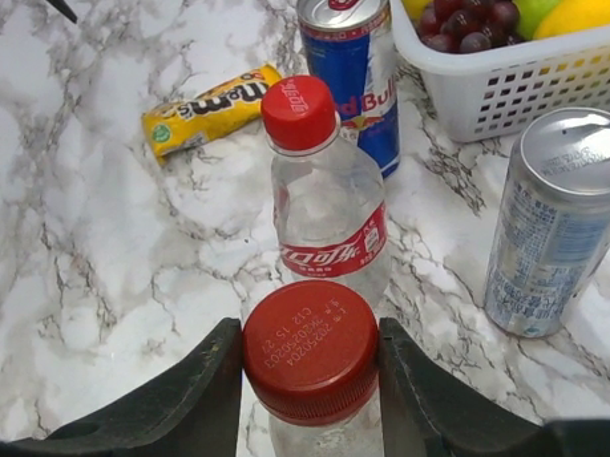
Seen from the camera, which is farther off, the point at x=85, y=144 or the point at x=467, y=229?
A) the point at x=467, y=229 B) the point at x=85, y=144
B
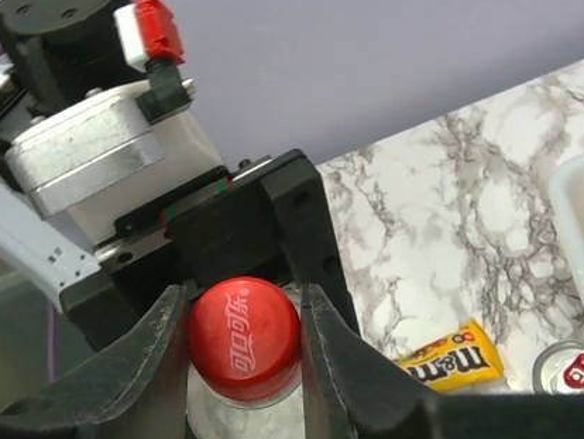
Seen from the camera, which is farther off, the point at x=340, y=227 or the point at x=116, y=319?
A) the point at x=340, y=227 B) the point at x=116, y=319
A
